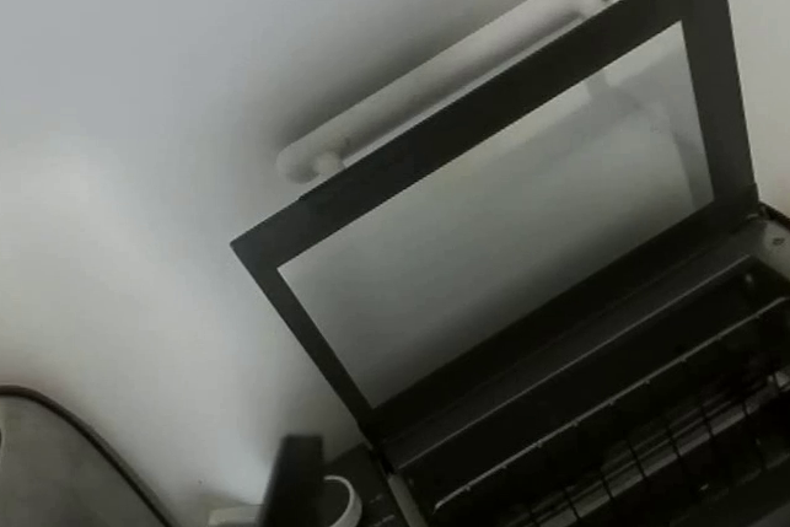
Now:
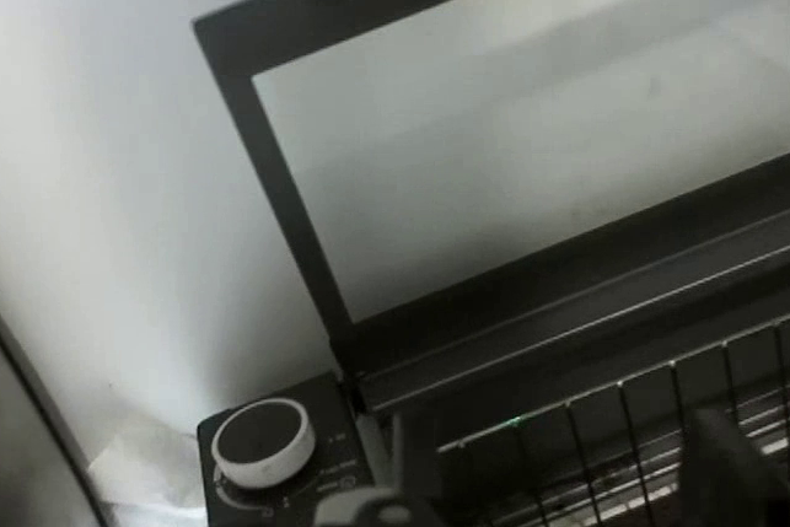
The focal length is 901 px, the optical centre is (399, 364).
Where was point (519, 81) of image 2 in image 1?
[464, 213]
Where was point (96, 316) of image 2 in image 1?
[183, 436]
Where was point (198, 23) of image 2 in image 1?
[234, 243]
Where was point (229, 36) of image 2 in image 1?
[256, 245]
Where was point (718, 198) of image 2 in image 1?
[630, 263]
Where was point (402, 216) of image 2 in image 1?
[395, 322]
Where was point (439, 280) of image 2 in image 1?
[431, 359]
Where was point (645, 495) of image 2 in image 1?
[609, 492]
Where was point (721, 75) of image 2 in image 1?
[616, 175]
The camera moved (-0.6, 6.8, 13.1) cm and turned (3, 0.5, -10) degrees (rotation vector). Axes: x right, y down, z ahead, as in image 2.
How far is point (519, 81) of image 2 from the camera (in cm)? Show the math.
In image 1: (464, 213)
Lens distortion: small
With the camera's turn undone = (464, 213) rotated by (-3, -0.5, 10) degrees = (477, 274)
Shift in y = 274 - 81 = 193 px
Pixels from centre = 274 - 364 = -90 px
Depth = (focal length * move down - pixels from centre * move ahead) / shift = (901 * 6.8 - (-90) * 13.1) / 193 = (6126.8 - (-1179)) / 193 = 7305.8 / 193 = 37.9 cm
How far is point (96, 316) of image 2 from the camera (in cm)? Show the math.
In image 1: (183, 436)
Lens distortion: small
With the camera's turn undone = (183, 436) rotated by (-3, -0.5, 10) degrees = (160, 444)
Shift in y = 444 - 316 = 128 px
Pixels from centre = 444 - 364 = 80 px
Depth = (focal length * move down - pixels from centre * move ahead) / shift = (901 * 6.8 - 80 * 13.1) / 128 = (6126.8 - 1048) / 128 = 5078.8 / 128 = 39.7 cm
